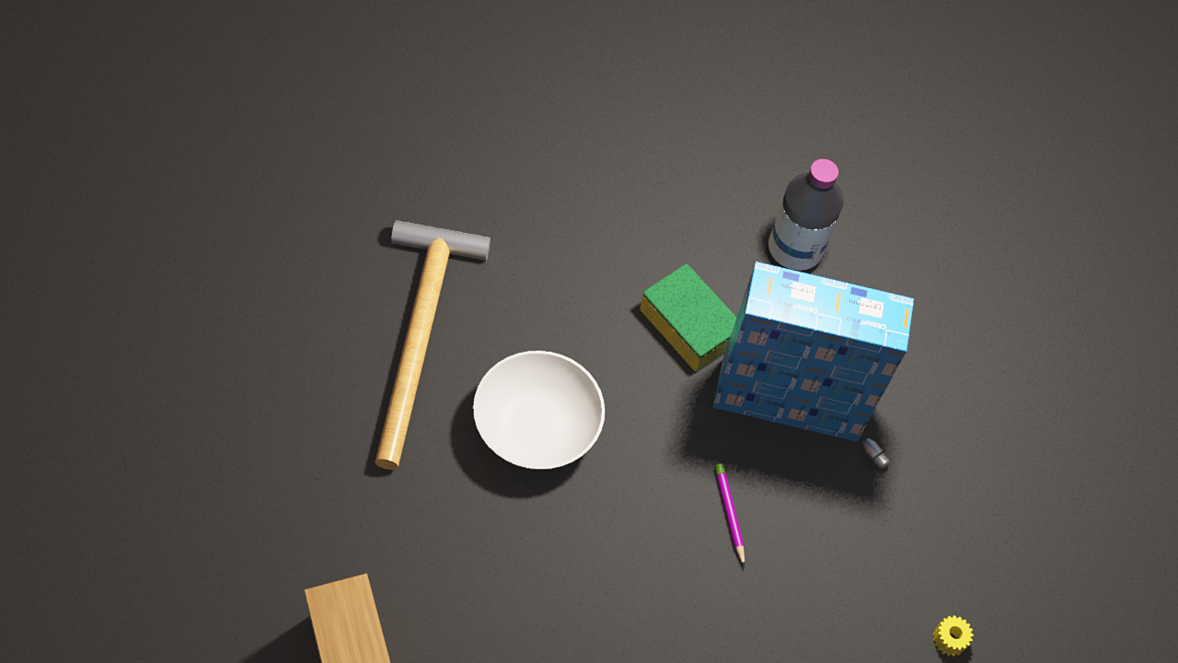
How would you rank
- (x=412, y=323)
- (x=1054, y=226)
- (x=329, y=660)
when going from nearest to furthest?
(x=329, y=660) → (x=412, y=323) → (x=1054, y=226)

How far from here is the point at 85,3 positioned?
197.3 centimetres

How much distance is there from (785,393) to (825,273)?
0.724ft

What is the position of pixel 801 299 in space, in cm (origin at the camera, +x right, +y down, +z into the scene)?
(21.2, -3.2, 160.6)

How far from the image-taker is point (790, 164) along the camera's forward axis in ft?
6.390

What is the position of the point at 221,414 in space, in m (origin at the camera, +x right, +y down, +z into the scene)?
(-0.395, 0.089, 1.722)

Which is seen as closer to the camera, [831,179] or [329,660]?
[329,660]

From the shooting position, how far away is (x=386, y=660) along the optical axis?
1.529 meters

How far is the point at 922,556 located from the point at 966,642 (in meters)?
0.107

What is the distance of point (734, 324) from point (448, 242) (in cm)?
34.4

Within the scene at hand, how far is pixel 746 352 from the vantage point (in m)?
1.657

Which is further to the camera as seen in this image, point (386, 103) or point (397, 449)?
point (386, 103)

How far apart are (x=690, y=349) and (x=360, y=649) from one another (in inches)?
19.64

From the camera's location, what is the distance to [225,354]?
1757 mm

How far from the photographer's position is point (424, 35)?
199.5 centimetres

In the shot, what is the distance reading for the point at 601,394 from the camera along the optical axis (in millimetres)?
1725

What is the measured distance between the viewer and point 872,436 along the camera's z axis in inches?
69.99

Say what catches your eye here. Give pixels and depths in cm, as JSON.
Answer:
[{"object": "bottle", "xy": [806, 218], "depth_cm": 176.7}, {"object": "sponge", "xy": [689, 316], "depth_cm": 178.6}]
